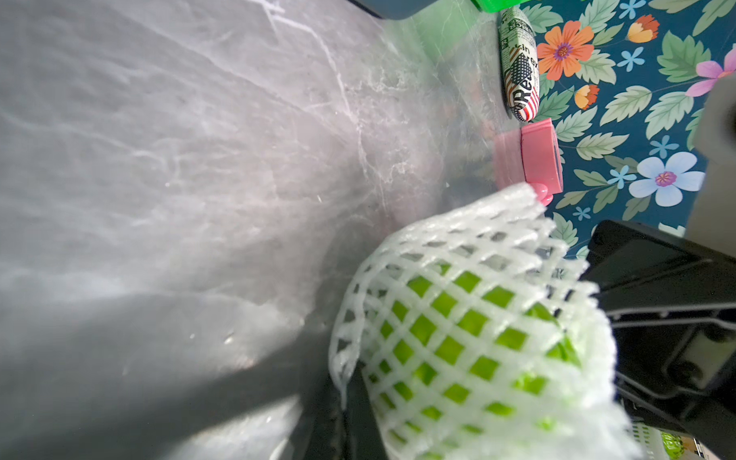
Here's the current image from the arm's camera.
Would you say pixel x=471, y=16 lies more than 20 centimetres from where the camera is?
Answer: yes
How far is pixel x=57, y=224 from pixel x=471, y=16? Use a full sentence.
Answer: Between pixel x=57, y=224 and pixel x=471, y=16, the distance is 39 centimetres.
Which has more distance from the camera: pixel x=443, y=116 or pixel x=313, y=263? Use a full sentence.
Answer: Depth comparison of pixel x=313, y=263 and pixel x=443, y=116: the farther is pixel x=443, y=116.
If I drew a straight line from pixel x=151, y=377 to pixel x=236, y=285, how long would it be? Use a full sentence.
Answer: Taking depth into account, pixel x=151, y=377 and pixel x=236, y=285 are 3 centimetres apart.
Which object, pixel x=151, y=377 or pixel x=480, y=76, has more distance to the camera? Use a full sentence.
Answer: Of pixel x=151, y=377 and pixel x=480, y=76, the more remote from the camera is pixel x=480, y=76.
